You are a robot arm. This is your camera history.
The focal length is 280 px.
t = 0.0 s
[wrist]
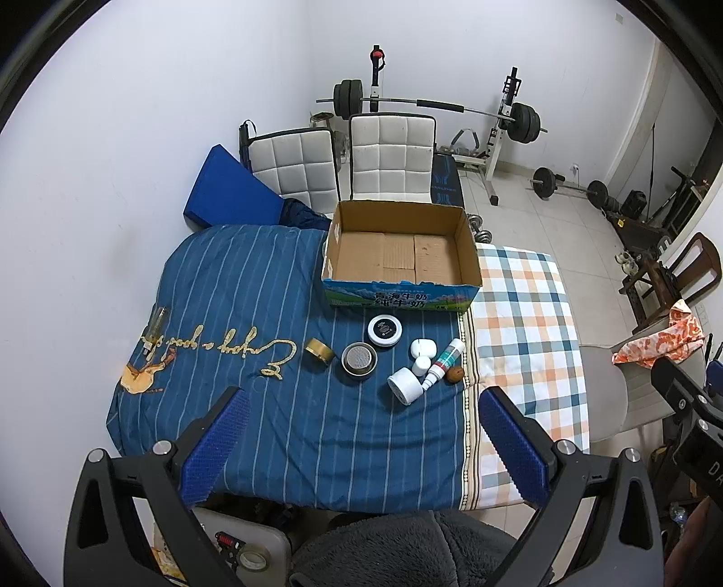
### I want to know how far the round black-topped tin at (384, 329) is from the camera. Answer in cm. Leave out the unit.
57.7

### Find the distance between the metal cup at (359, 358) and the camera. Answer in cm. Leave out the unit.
52.9

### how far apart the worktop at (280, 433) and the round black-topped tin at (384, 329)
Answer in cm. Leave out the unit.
30.2

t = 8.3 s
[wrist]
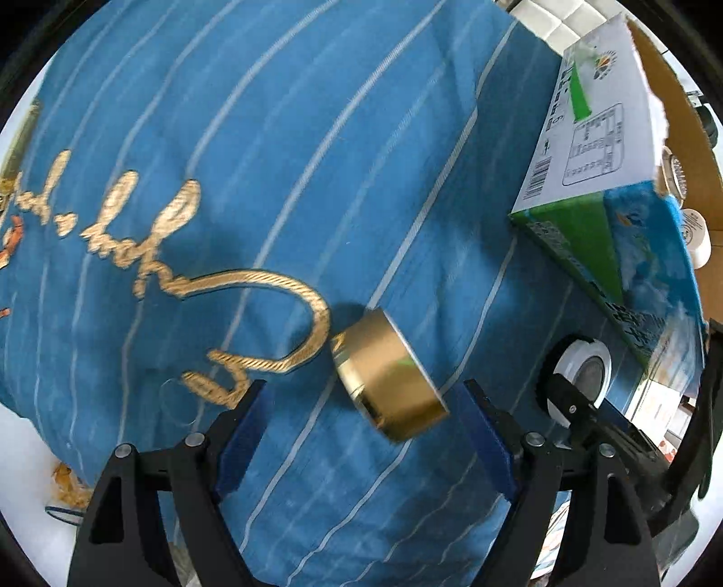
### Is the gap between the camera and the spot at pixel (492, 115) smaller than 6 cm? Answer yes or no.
No

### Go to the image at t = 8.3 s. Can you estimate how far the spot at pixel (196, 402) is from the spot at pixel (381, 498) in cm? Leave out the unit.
13.1

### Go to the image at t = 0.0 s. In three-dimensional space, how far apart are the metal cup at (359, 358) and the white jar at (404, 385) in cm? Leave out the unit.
10.2

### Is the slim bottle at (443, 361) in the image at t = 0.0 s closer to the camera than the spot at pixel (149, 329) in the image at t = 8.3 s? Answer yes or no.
No

